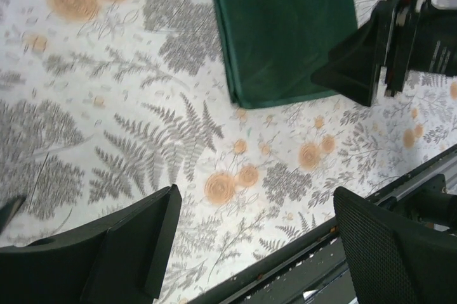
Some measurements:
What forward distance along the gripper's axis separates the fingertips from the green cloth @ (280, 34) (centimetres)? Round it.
28
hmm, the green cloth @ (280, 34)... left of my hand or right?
right
